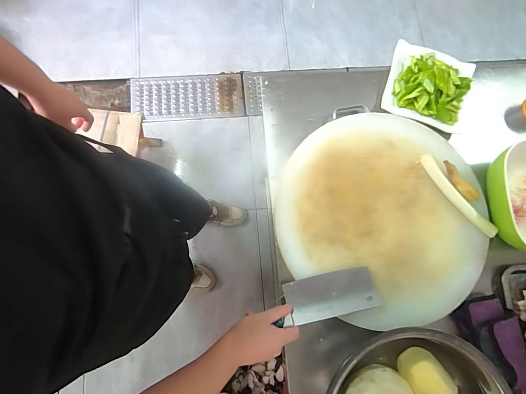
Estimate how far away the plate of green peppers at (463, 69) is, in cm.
69.9
